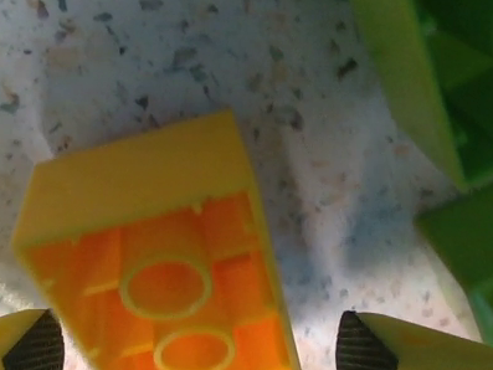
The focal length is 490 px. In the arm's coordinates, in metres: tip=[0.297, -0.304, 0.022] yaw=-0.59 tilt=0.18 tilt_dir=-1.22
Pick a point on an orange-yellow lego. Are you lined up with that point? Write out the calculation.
Orange-yellow lego: at (168, 296)
Going straight down, the gripper lands at: (198, 335)
Offset right in the image ≈ -0.006 m
Offset up in the image ≈ 0.026 m
Image right, in the arm's axes = (cos(yaw), sin(yaw)) = (cos(-0.59), sin(-0.59)) = (0.831, -0.556)
Image up, in the arm's axes = (-sin(yaw), cos(yaw)) = (0.556, 0.831)
Move = offset right × image right + offset up × image up = -0.006 × (0.831, -0.556) + 0.026 × (0.556, 0.831) = (0.009, 0.025) m
New position = tip + move = (0.297, -0.304) + (0.009, 0.025) = (0.306, -0.279) m
Distance to move = √(0.009² + 0.025²) = 0.027 m
Lined up (within 0.02 m)? 0.027 ≥ 0.02, so no
